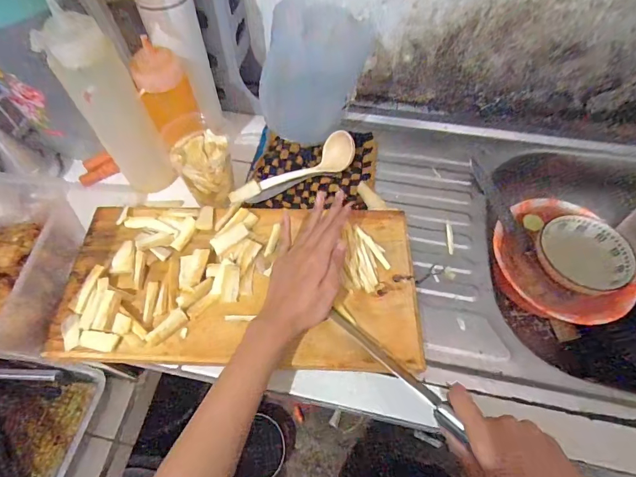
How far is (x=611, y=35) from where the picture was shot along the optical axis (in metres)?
0.492

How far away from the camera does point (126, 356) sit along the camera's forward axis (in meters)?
0.381

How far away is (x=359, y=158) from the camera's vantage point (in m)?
0.551

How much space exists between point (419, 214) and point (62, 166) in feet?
1.697

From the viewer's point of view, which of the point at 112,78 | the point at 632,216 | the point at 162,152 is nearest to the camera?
the point at 112,78

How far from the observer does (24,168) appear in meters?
0.500

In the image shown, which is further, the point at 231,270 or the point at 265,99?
the point at 265,99

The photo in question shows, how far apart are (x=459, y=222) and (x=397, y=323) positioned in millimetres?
179

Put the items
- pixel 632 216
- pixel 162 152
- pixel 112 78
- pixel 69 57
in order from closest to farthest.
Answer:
pixel 69 57 → pixel 112 78 → pixel 162 152 → pixel 632 216

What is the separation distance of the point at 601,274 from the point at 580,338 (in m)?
0.094

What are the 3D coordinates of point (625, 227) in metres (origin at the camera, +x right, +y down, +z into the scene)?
(0.434, -0.015, 0.559)

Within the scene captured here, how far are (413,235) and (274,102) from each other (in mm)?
296

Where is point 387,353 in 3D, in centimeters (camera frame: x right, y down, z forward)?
(7.0, 11.6, 38.7)

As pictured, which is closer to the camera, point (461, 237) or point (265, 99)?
point (461, 237)

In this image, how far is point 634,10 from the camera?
46.5 centimetres

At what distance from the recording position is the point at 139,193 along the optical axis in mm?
506

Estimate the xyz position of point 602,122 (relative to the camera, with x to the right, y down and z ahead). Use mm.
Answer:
(426, -174, 591)

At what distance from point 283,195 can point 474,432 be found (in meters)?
0.339

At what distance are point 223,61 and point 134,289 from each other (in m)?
0.330

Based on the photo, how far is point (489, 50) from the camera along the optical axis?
53.1 centimetres

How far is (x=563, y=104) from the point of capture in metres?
0.578

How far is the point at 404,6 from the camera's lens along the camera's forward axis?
49.6cm
